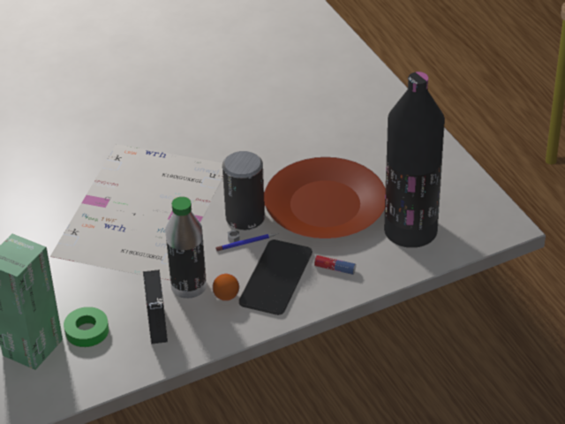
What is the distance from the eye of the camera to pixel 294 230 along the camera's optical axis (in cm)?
243.4

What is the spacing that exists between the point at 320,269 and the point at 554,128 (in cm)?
145.8

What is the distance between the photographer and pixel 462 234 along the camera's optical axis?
96.22 inches

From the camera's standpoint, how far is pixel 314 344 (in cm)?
332.0

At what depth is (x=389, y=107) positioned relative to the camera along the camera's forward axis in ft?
8.849

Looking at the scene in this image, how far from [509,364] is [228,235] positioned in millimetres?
1052

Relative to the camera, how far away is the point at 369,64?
2.796 meters

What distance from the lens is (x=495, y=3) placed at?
4.291m

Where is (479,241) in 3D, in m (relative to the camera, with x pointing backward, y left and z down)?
(-2.431, -0.321, 0.048)

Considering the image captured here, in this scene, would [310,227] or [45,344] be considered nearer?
[45,344]

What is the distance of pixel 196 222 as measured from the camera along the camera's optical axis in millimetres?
2274

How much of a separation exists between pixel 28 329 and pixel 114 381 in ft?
0.490

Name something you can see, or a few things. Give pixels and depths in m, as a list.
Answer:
- phone (275,277): 2.367 m
- battery (335,264): 2.376 m

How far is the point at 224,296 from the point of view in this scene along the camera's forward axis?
2.319 meters

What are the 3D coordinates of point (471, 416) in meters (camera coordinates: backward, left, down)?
(-3.156, -0.400, 0.432)

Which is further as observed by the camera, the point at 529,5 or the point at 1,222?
the point at 529,5

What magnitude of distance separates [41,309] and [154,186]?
419 millimetres

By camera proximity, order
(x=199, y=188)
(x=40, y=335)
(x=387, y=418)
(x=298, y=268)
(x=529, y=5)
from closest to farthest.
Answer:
(x=40, y=335), (x=298, y=268), (x=199, y=188), (x=387, y=418), (x=529, y=5)
